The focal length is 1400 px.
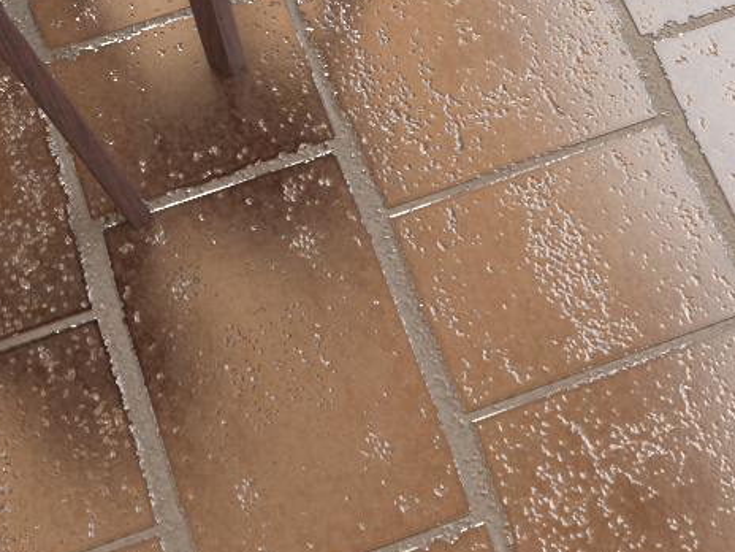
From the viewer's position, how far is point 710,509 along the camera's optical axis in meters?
1.78

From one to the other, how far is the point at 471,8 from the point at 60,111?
0.67m

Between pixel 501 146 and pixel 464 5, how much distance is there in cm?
23

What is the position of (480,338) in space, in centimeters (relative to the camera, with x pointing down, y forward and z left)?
(8, 186, -15)

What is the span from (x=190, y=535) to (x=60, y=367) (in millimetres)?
283

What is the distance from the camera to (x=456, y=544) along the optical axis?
177 centimetres

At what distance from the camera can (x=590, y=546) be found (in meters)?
1.77

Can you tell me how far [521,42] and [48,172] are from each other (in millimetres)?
694

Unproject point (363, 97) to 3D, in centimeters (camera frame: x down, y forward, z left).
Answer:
(-25, 197, 1)

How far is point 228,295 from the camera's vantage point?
74.1 inches

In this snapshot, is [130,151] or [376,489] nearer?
[376,489]

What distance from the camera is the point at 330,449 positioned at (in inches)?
71.3

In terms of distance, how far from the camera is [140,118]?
197cm

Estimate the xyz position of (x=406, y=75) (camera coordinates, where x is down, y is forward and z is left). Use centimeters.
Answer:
(-28, 198, -6)

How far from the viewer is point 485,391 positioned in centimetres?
183

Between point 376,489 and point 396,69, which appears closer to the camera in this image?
point 376,489

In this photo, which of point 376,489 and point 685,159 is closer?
point 376,489

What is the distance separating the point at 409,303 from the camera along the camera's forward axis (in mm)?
1873

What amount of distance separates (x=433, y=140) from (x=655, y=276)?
0.35m

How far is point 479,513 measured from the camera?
1782 millimetres

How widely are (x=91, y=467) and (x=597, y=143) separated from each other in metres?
0.81
